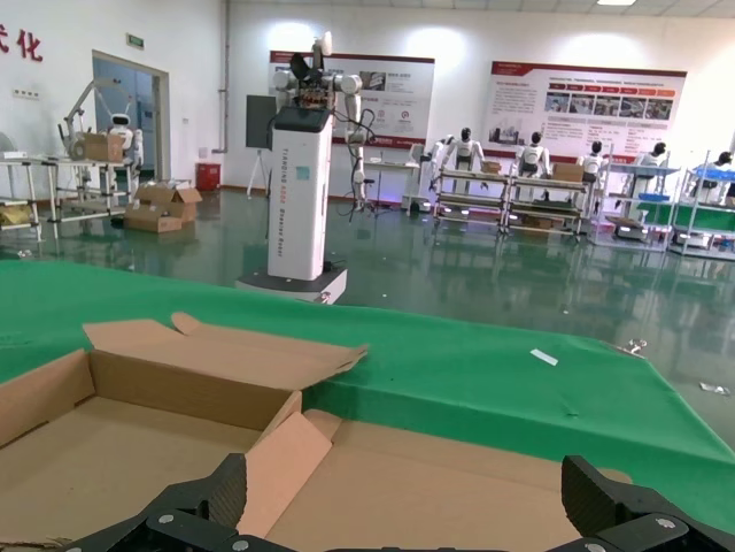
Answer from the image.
What's the camera depth reading for the point at column 459, row 482?
=> 1.3ft
i need the depth for point column 663, row 125
=> 19.1ft
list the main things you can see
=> cardboard boxes, green cloth, robots, shelves, wall posters, black gripper fingers
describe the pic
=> An open cardboard box sits in front of a black gripper in a large room with a glossy green floor, where a tall white robot and several humanoid robots stand in the background.
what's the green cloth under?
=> the open cardboard box
Is point column 541, row 89 farther from the camera than point column 400, row 261, or is it the other way around?
=> point column 541, row 89
What's nearer the camera in this picture, point column 480, row 261 or point column 408, row 504?
=> point column 408, row 504
